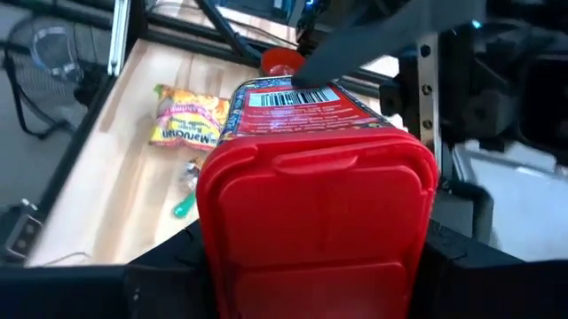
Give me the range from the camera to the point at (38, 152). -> 1204 millimeters from the camera.
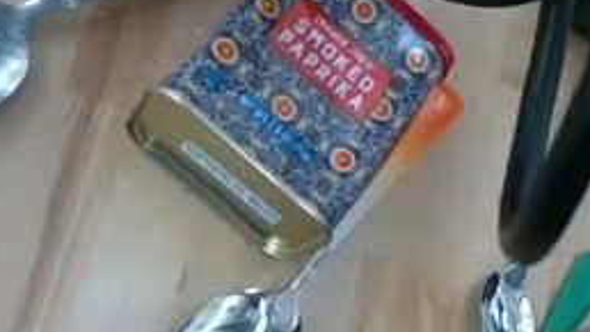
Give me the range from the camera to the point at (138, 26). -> 256 millimeters from the camera.
